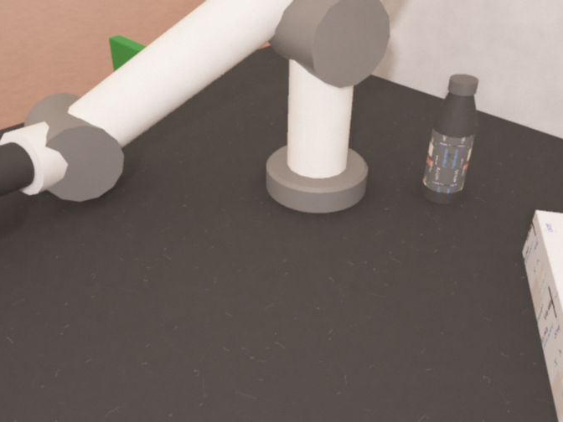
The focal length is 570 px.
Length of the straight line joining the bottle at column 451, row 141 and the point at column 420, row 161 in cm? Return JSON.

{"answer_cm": 13.0}

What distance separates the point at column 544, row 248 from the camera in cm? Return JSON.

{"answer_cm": 52.8}

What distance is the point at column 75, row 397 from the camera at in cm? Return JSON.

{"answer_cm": 44.5}

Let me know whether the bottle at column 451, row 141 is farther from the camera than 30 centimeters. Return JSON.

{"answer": true}

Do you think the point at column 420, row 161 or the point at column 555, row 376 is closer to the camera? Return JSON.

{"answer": "point at column 555, row 376"}

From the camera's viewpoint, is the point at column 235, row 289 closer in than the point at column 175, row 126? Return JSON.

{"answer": true}

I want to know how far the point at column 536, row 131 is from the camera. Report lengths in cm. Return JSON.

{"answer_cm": 83.9}

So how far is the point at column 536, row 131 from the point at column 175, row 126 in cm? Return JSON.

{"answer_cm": 52.6}

